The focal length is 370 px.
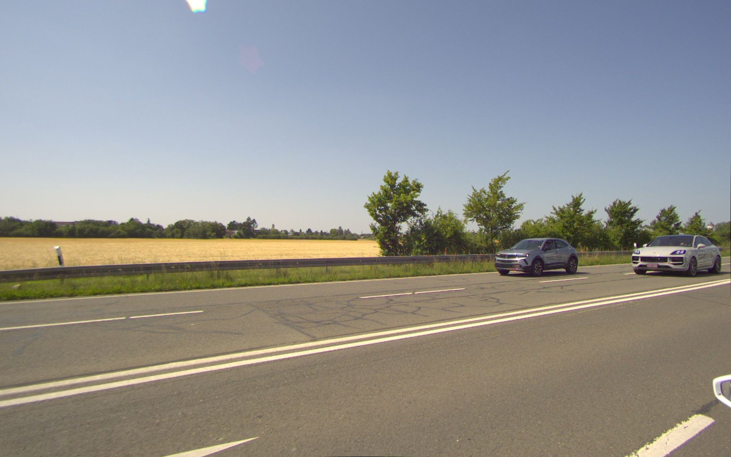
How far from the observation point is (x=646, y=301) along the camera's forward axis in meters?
8.08

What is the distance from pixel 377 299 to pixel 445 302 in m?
1.53

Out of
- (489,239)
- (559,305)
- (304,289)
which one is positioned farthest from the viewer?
(489,239)

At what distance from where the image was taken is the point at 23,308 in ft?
24.3

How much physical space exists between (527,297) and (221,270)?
30.1 feet

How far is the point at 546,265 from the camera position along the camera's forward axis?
1548 centimetres

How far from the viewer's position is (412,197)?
22391 millimetres

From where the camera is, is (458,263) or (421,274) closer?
(421,274)

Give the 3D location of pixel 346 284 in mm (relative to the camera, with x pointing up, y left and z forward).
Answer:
(-1554, 664, 11329)

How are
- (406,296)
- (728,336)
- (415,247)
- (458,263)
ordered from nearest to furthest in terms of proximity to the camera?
(728,336) < (406,296) < (458,263) < (415,247)

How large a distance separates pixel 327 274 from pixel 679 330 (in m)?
10.0

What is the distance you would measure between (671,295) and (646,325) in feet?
13.6

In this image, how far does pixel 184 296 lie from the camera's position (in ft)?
29.8

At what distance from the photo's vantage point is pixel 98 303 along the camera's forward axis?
319 inches

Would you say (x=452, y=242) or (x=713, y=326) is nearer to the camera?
(x=713, y=326)

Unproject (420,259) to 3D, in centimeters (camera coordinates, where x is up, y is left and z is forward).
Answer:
(-121, -228, 1648)

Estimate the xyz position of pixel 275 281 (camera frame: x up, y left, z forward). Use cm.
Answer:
(-160, 305, 1238)

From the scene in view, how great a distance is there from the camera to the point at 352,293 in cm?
930

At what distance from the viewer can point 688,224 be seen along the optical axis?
49437 mm

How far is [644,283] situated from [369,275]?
8786mm

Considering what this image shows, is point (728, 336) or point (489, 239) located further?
point (489, 239)

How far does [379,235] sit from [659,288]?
45.5 feet

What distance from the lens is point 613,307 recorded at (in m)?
7.54
